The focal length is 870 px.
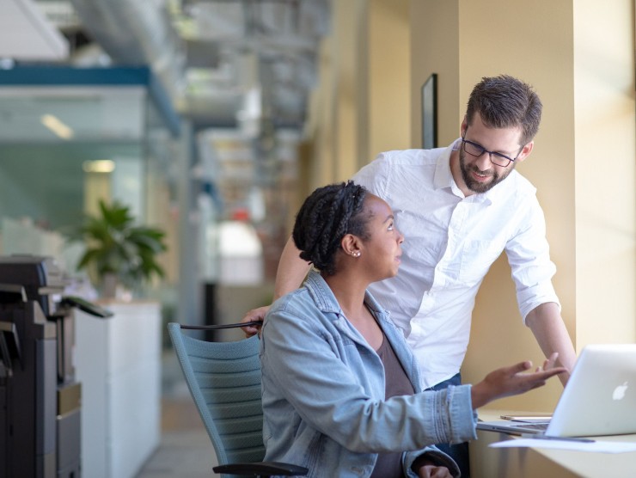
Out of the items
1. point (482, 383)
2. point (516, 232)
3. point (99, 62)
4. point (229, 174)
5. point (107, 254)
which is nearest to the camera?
point (482, 383)

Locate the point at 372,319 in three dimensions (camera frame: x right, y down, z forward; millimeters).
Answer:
(149, 220, 2381)

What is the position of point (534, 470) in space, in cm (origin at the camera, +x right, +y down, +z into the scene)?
(50, 53, 200)

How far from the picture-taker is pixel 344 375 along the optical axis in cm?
200

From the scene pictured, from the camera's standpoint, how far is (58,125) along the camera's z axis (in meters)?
9.93

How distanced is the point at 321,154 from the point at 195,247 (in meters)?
5.15

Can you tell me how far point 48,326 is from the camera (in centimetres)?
362

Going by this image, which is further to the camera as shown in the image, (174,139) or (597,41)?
(174,139)

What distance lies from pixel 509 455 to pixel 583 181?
119cm

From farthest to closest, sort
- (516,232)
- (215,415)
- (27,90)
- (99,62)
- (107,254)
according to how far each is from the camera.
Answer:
(99,62) > (27,90) > (107,254) > (516,232) > (215,415)

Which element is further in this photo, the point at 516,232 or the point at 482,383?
the point at 516,232

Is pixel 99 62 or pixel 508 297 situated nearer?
pixel 508 297

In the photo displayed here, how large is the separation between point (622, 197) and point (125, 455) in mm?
3692

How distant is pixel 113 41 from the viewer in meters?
8.66

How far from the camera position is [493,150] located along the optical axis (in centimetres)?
247

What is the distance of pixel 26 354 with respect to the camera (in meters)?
3.56

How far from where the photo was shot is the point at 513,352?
3.14 meters

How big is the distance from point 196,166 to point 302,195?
2.20 m

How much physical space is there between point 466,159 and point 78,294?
3.36 m

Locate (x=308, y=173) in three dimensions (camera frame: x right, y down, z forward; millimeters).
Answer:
(-199, -1321, 17484)

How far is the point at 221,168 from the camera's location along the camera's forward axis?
22.1 metres

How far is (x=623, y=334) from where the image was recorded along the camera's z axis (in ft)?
10.1

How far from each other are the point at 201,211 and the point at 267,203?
7.28m
